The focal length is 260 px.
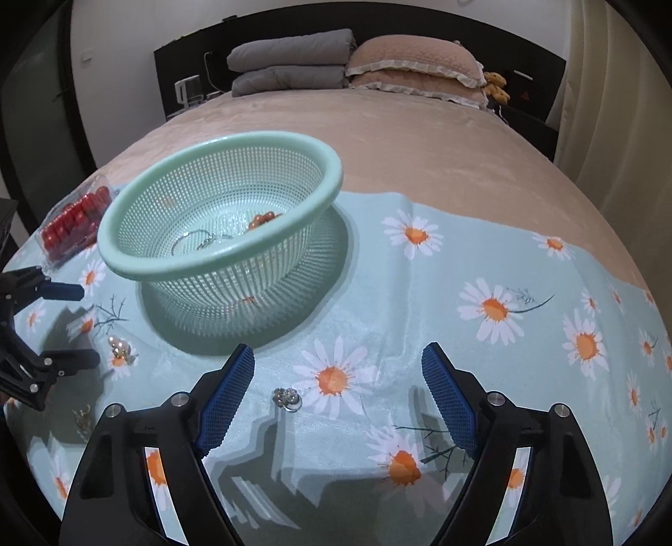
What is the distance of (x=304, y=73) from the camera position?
93.5 cm

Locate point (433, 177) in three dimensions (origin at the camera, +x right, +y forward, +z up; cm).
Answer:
(13.3, 31.4, 13.8)

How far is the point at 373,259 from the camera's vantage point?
20.7 cm

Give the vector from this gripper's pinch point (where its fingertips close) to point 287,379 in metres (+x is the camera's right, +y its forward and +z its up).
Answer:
(-0.031, 0.024, -0.027)

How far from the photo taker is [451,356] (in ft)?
0.505

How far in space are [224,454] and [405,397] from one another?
4.54 inches

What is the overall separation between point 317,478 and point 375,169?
33.6cm

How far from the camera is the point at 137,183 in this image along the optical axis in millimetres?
185

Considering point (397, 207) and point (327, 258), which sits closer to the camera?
point (327, 258)

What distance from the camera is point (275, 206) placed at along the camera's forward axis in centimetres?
26.2

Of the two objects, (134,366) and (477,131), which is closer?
(134,366)

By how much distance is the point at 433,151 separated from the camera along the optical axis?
1.255ft

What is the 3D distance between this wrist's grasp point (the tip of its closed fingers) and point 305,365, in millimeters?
41

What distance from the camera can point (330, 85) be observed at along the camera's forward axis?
0.968 m

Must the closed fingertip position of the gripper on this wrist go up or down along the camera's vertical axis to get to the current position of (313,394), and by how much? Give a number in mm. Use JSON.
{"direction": "down", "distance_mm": 34}

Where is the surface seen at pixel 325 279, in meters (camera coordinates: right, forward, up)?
(-0.007, 0.199, 0.000)

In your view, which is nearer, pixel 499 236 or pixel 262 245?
pixel 262 245

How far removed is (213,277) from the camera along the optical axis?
0.140m

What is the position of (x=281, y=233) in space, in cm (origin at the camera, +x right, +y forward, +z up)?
(-2.7, 12.8, 2.3)

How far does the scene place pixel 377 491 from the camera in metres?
0.105

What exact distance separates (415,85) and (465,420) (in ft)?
4.336

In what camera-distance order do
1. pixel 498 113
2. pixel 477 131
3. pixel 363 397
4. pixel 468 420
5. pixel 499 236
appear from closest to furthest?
pixel 468 420 → pixel 363 397 → pixel 499 236 → pixel 477 131 → pixel 498 113

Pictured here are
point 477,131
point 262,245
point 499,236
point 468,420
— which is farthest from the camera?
point 477,131

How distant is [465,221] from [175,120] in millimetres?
1134

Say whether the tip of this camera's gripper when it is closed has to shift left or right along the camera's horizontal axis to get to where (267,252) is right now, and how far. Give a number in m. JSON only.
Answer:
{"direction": "left", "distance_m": 0.039}

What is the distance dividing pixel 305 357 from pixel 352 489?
0.295 ft

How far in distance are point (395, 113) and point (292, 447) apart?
0.731 metres
